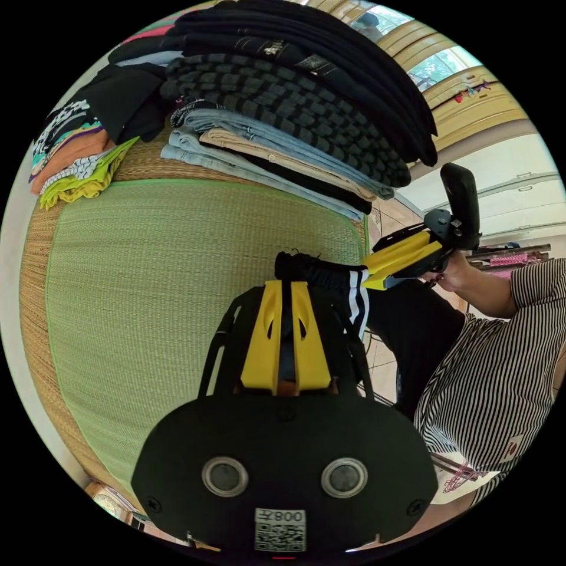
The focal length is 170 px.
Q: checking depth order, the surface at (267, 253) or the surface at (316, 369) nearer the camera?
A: the surface at (316, 369)
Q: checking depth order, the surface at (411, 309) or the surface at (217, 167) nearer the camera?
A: the surface at (217, 167)
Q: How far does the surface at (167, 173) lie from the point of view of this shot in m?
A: approx. 0.217 m
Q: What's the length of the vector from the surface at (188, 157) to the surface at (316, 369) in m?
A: approx. 0.368 m
